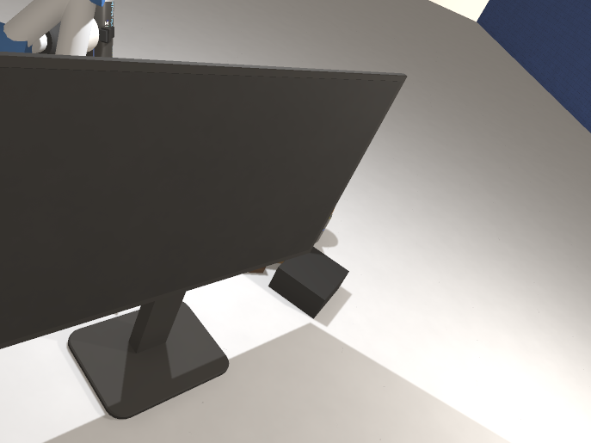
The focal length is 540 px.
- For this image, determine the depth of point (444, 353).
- 116.9 centimeters
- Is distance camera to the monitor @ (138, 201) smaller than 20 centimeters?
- no
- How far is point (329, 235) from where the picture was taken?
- 134.9 centimeters
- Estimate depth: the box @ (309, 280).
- 108.3 centimeters
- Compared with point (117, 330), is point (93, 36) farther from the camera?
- yes
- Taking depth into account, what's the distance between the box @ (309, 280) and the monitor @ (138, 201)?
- 54.0 centimeters
